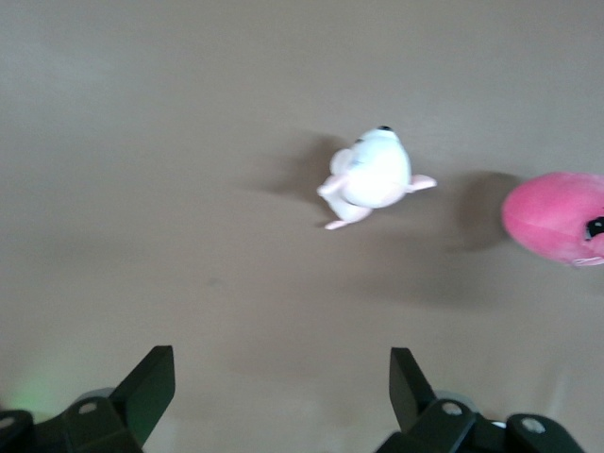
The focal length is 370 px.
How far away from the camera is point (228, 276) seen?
647 millimetres

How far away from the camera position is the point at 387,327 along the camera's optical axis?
0.72 meters

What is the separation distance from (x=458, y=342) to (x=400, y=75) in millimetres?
538

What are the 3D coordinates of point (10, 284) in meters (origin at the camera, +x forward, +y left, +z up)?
(0.588, 0.477, -0.088)

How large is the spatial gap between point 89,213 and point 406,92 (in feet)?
1.85

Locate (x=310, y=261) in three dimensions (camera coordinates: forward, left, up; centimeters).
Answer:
(66.7, -0.9, -5.7)

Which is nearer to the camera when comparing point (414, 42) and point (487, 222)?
point (414, 42)

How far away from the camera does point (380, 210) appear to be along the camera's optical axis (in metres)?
0.67

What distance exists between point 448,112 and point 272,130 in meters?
0.32

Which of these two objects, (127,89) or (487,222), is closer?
(127,89)

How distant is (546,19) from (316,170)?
49.0 centimetres

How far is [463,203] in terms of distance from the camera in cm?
69.4

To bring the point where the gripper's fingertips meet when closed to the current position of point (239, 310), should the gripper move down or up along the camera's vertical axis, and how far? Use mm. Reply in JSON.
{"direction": "down", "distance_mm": 84}

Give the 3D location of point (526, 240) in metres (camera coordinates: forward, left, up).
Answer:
(0.636, -0.387, -0.017)

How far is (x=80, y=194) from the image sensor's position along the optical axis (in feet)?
1.89

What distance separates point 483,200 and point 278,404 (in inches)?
22.24

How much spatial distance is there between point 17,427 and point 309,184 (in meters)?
0.56

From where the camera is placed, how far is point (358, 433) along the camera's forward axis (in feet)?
2.53

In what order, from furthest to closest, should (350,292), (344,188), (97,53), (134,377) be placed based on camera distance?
(350,292)
(97,53)
(344,188)
(134,377)

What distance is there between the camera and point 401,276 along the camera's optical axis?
705 millimetres

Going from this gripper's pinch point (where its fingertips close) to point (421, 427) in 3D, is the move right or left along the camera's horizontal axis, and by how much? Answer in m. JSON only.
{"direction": "right", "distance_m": 0.041}

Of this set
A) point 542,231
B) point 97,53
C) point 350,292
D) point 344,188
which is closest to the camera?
point 344,188

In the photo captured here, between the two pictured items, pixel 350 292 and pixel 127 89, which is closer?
pixel 127 89

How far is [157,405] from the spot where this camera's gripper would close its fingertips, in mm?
53

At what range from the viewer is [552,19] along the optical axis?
64.6cm

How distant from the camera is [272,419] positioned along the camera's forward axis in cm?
72.8

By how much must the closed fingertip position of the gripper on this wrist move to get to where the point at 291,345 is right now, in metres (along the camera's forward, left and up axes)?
(0.534, 0.016, -0.158)
